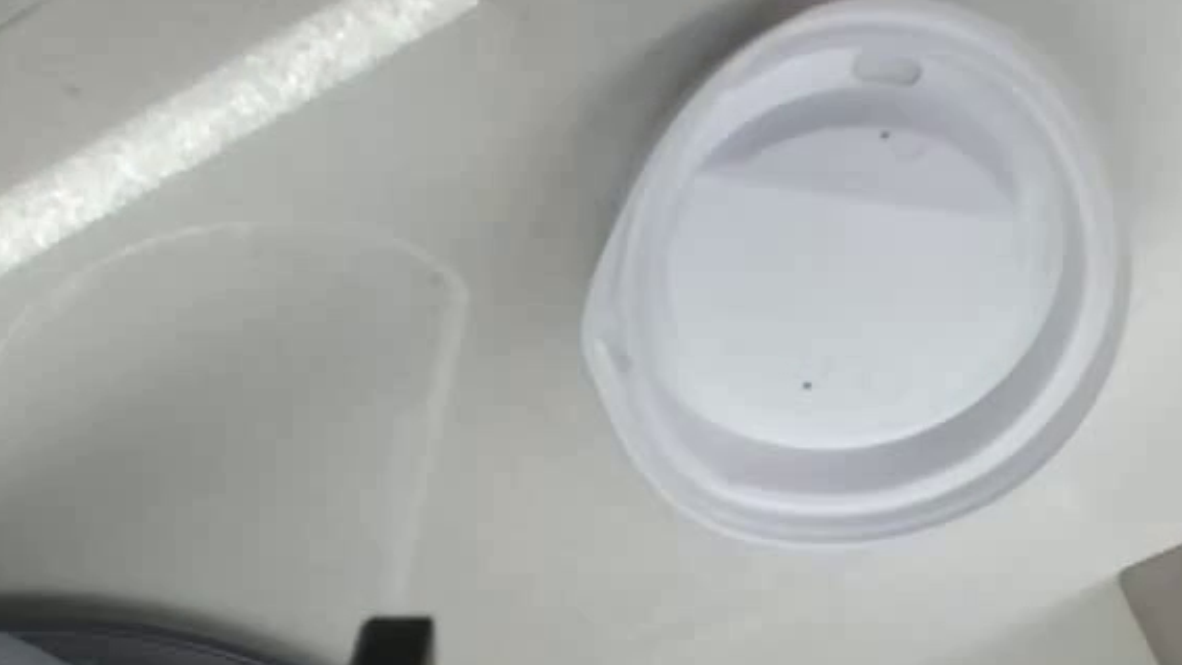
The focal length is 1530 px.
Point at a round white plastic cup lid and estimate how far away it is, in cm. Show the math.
Location: (858, 279)
Edges: (594, 387), (1101, 170)
Size in the image = sqrt((1101 - 594)**2 + (387 - 170)**2) = 551 px
Real size ~ 9.3 cm
Depth = focal length * real size / size in the image = 1530 * 9.3 / 551 = 25.8 cm
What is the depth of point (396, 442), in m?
0.286
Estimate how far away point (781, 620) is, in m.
0.305
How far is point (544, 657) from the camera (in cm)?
31.2
